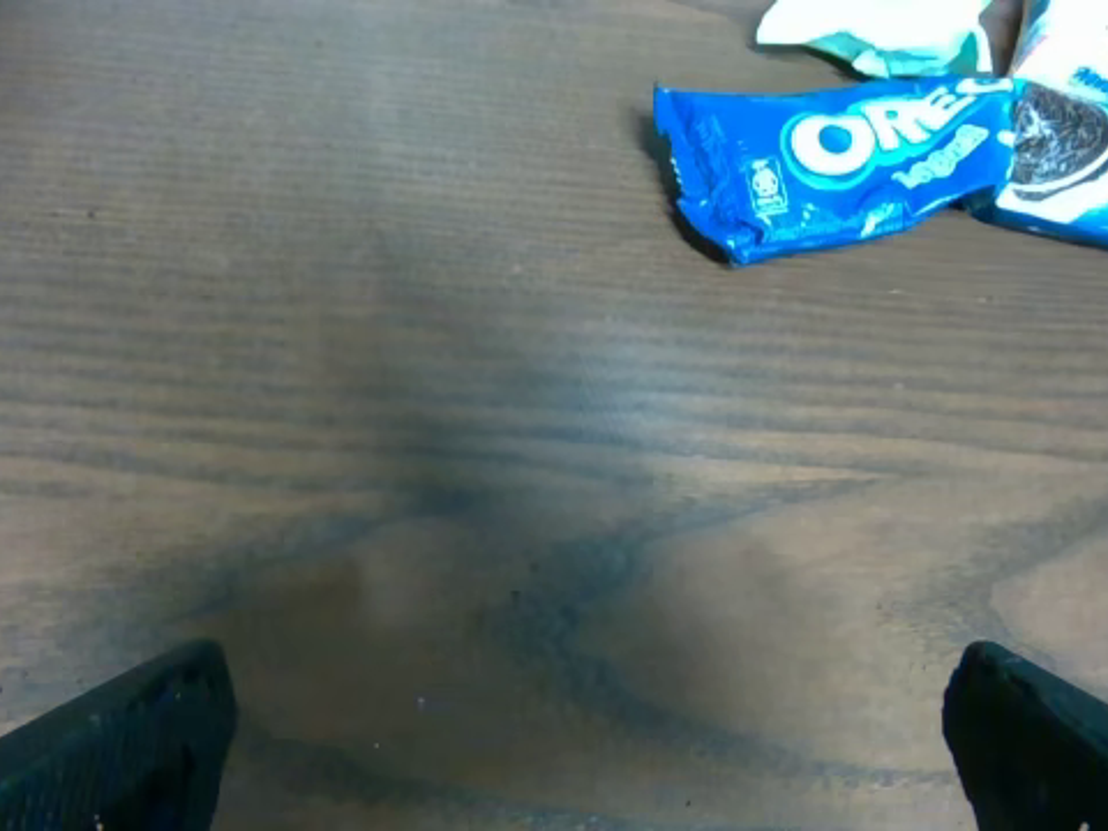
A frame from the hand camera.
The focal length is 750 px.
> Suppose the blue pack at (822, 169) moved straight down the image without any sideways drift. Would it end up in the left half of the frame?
no
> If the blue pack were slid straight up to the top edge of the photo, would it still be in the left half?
no
